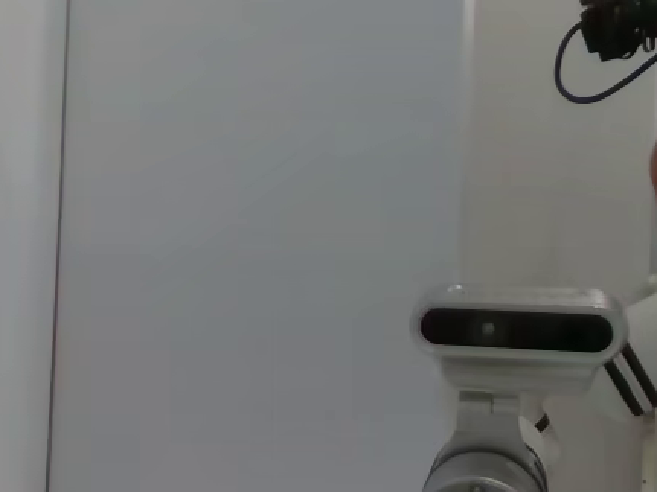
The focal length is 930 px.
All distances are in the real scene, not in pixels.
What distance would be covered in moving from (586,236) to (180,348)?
24.13 inches

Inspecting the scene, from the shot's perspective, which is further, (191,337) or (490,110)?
(490,110)

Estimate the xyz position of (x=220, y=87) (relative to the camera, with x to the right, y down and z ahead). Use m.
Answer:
(-0.100, -0.147, 0.872)

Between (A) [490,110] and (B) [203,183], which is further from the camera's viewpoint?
(A) [490,110]

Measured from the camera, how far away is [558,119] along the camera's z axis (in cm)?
123.9

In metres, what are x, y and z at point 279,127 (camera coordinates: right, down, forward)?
(-0.045, -0.109, 0.859)

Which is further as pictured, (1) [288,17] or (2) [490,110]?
(2) [490,110]

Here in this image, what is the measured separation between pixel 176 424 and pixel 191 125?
0.281 meters

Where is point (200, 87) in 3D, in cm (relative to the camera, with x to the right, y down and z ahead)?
(-11.9, -14.7, 87.5)

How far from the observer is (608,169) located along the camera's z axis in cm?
123.2

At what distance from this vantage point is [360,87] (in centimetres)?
84.7

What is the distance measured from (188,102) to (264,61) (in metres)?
0.081

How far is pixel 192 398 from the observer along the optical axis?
33.98 inches

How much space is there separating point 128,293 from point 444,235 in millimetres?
302

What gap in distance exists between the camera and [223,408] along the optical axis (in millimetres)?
858

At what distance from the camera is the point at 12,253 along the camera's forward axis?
2.686ft

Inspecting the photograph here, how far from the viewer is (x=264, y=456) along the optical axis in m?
0.848

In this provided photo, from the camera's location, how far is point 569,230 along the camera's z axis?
123.7 cm

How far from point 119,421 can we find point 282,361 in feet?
0.554

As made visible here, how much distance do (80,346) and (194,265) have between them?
0.137 metres

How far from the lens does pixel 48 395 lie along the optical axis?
0.878 m
